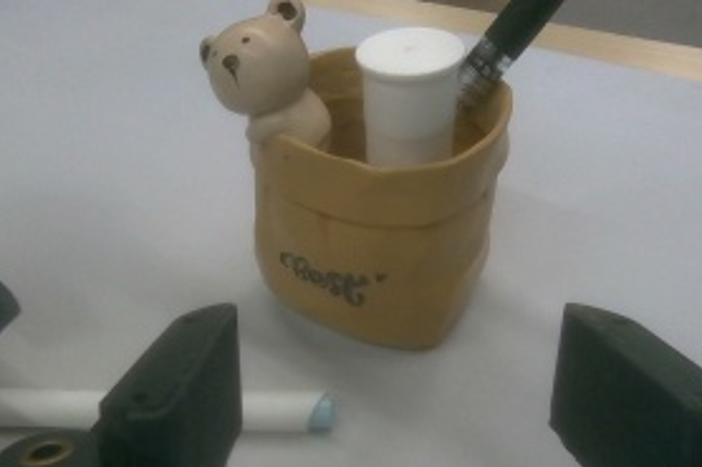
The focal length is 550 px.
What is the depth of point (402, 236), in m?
0.152
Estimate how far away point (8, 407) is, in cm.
17.7
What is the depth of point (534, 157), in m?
0.271
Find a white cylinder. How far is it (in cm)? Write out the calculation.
Pixel: (407, 56)
Endpoints: (364, 97), (455, 97)
Size in pixels = 455 - 364 = 91 px
Physical size ≈ 2.3 cm
Depth = focal length × physical size / size in pixels = 550 × 2.3 / 91 = 13.9 cm
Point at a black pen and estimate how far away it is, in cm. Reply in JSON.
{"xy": [506, 41], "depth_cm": 15.3}
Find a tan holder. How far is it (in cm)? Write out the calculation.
Pixel: (372, 233)
Endpoints: (255, 170), (489, 226)
Size in pixels = √((489 - 255)² + (226 - 170)²) = 241 px
Physical size ≈ 7.3 cm
Depth = focal length × physical size / size in pixels = 550 × 7.3 / 241 = 16.7 cm
